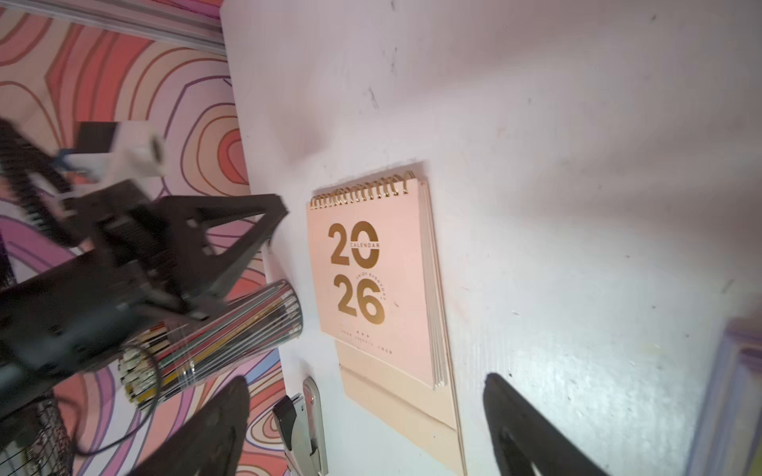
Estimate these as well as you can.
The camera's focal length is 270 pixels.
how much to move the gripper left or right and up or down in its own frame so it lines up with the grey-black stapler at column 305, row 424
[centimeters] left 9.5 centimeters / down 31.5 centimeters
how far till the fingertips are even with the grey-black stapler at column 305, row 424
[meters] 0.172 meters
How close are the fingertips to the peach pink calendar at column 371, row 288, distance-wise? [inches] 5.9 inches
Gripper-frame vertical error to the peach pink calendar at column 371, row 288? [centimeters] down 6.0 centimeters
